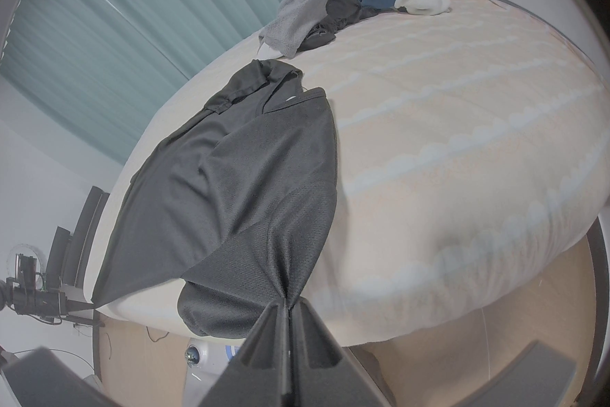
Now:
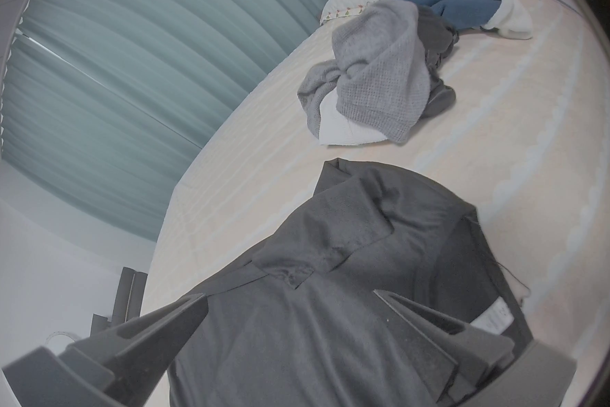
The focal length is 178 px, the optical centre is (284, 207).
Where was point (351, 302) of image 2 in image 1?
[238, 109]
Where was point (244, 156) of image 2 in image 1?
[220, 75]
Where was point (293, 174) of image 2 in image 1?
hidden
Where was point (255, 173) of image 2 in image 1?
[223, 81]
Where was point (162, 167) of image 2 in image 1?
[150, 92]
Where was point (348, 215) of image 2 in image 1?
[248, 76]
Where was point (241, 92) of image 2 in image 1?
[238, 39]
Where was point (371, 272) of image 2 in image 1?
[251, 98]
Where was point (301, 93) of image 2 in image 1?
[262, 36]
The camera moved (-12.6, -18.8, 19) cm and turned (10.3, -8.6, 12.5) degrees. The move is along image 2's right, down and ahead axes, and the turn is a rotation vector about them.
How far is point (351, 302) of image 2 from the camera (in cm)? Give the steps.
Match in image 1: (238, 109)
Lens distortion: too large to triangulate
Depth ≈ 14.0 cm
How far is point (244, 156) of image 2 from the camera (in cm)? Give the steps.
Match in image 1: (220, 75)
Lens distortion: too large to triangulate
Depth ≈ 46.2 cm
